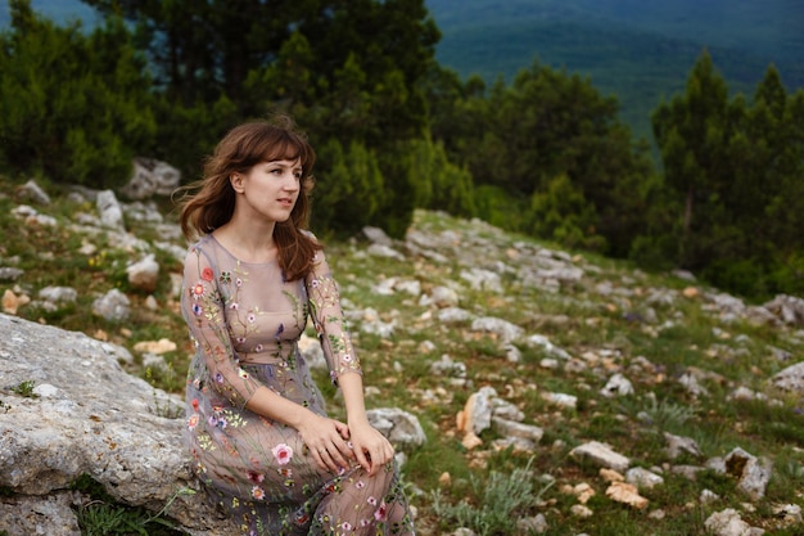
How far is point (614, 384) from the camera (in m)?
6.070
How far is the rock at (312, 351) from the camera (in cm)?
546.1
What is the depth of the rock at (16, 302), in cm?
519.5
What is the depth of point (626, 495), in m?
4.070
